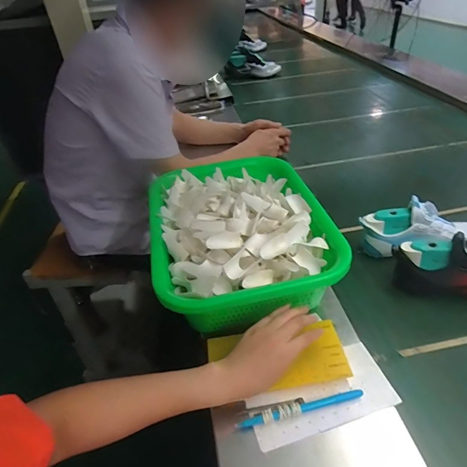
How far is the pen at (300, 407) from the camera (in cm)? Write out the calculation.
Edge pixels: (236, 425), (361, 389)
Physical size across the view ≈ 17.0 cm
Apparent size = √((361 − 236)² + (425 − 389)²) = 130 px
Focal length ≈ 350 px
Depth = focal length × physical size / apparent size = 350 × 17.0 / 130 = 45.8 cm
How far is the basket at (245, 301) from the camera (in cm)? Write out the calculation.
Edge pixels: (150, 252), (352, 252)
Physical size across the view ≈ 37.1 cm
Apparent size = 352 − 150 = 202 px
Depth = focal length × physical size / apparent size = 350 × 37.1 / 202 = 64.3 cm
